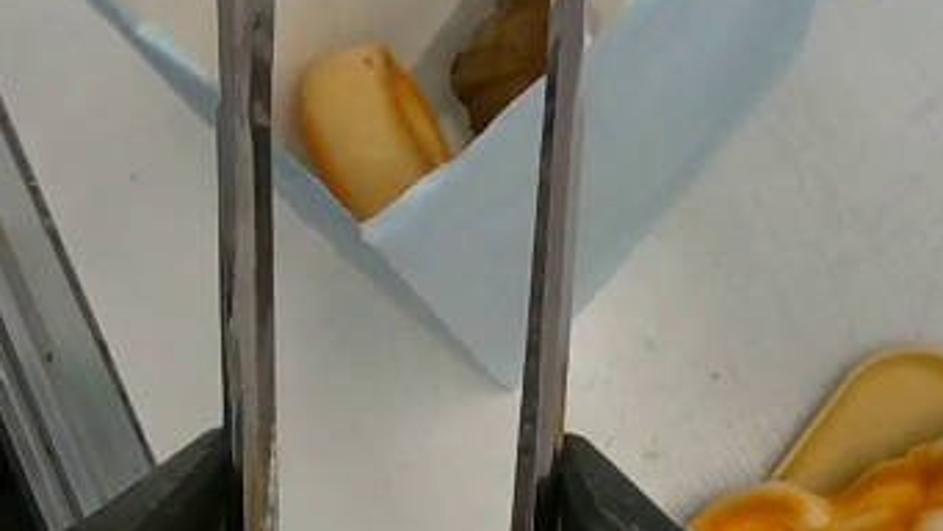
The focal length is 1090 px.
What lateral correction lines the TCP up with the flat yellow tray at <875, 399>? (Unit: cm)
right: 18.8 centimetres
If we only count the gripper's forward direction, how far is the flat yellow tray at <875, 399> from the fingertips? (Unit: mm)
186 millimetres
